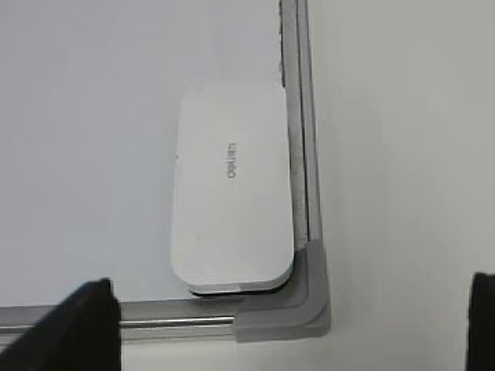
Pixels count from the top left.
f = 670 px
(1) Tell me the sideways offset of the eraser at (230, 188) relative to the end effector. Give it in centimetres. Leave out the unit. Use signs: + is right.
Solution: -2.7
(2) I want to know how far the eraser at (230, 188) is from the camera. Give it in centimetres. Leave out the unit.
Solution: 34.4
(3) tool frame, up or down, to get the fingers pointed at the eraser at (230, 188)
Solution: down
